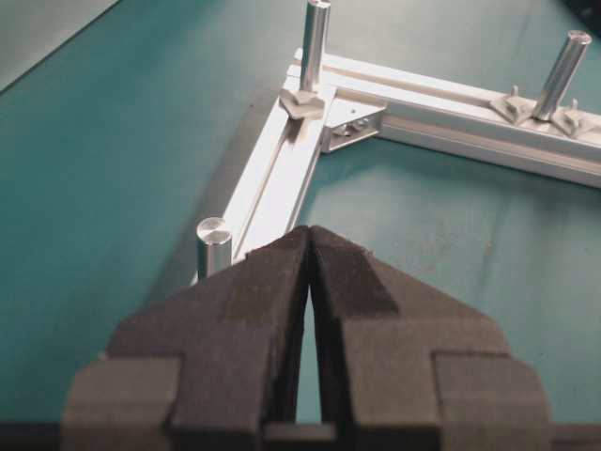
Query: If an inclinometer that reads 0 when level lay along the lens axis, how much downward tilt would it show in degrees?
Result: 48
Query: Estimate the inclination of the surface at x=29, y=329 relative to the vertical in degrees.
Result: 90
